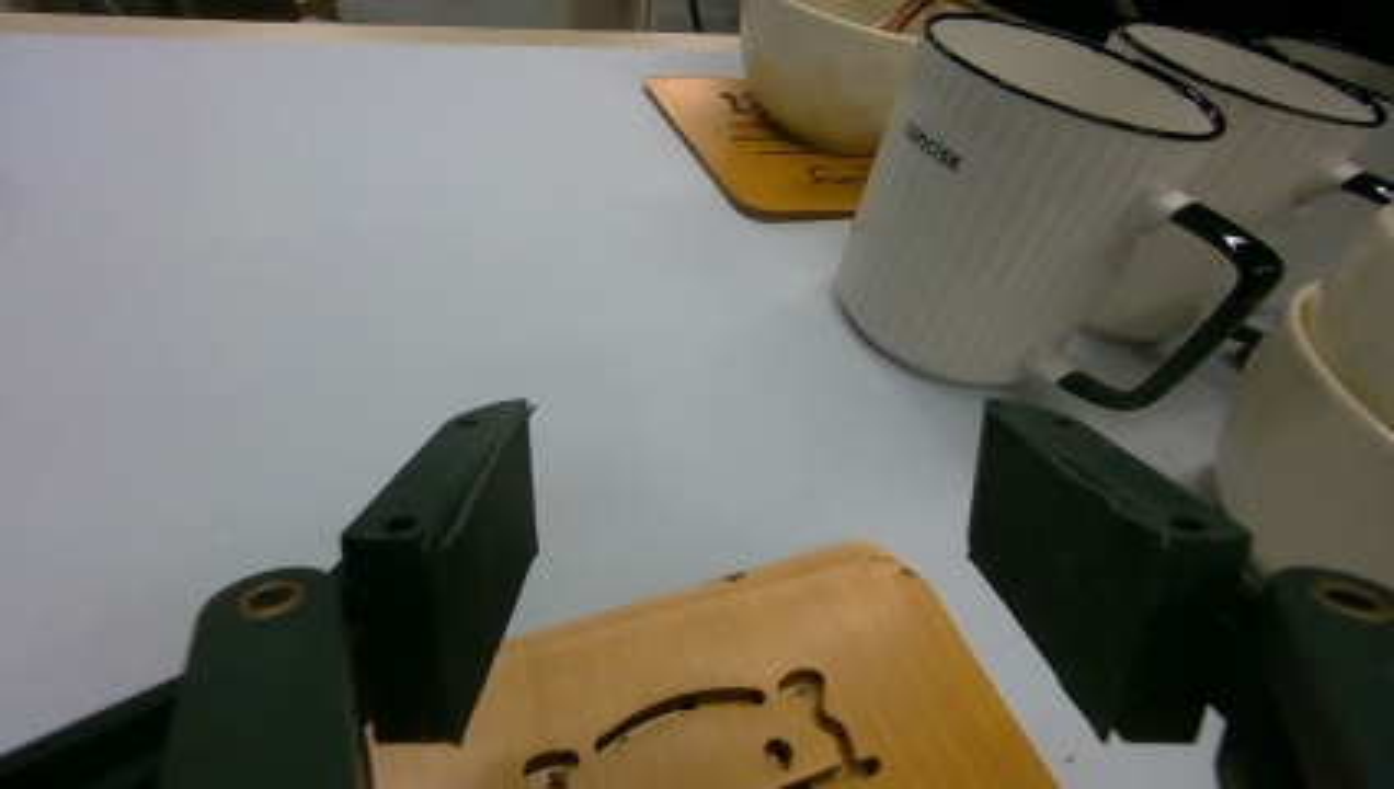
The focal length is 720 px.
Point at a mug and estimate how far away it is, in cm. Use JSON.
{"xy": [1043, 139], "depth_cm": 18.5}
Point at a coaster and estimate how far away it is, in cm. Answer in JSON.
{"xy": [787, 182], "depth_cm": 32.5}
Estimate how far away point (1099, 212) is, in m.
0.194
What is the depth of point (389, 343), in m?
0.212
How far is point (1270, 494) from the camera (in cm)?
18.7
